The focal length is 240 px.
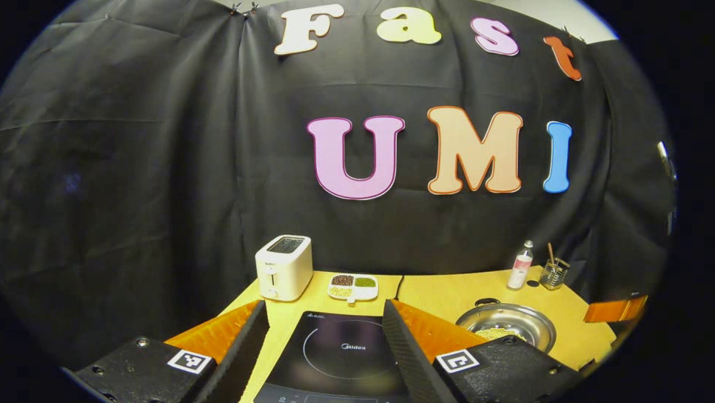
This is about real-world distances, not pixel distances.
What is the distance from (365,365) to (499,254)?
64.7 cm

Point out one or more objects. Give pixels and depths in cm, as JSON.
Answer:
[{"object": "cooktop", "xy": [340, 364], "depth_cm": 33.2}]

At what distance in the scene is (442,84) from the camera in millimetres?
628

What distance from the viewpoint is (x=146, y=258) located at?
17.26 inches

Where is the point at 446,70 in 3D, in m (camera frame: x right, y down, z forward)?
(0.303, -0.468, 0.613)

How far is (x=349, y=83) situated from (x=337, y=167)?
31.2 centimetres

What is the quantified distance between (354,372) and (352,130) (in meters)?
0.703

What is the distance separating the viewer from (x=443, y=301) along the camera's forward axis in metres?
0.607

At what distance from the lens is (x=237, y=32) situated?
64.7cm

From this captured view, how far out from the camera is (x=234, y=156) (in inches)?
30.82

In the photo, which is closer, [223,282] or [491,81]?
[491,81]

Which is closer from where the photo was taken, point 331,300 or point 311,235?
point 331,300

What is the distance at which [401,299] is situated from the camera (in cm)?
62.8

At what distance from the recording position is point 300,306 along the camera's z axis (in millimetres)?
583

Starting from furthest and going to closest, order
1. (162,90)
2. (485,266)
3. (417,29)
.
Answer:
(485,266), (417,29), (162,90)

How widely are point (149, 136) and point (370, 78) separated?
2.254ft

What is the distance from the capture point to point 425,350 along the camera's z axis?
84 millimetres

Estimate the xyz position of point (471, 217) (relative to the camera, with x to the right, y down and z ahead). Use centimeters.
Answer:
(37.6, 5.8, 70.8)
